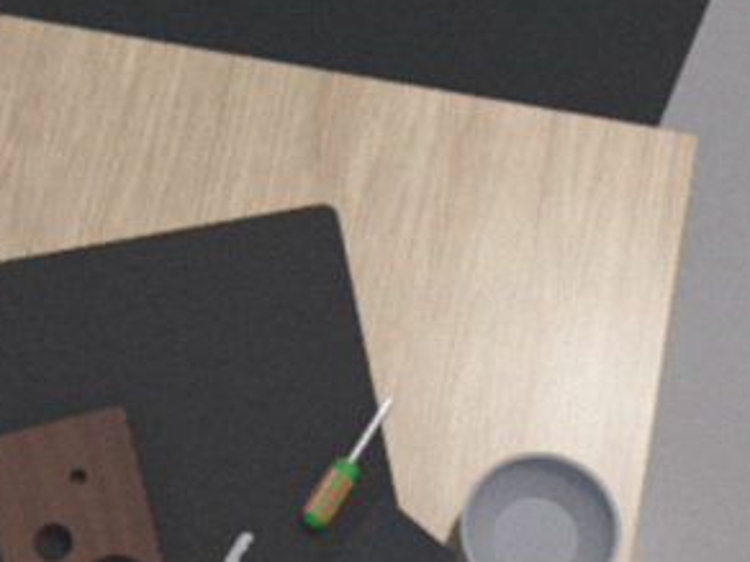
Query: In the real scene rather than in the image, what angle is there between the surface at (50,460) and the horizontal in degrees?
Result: 0 degrees
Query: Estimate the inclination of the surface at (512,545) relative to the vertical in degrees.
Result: 90 degrees
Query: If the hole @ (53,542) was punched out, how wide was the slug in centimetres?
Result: 2.4 cm
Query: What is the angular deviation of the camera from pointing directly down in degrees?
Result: 21 degrees
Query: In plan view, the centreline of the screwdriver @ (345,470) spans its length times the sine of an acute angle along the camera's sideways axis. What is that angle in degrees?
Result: 27 degrees
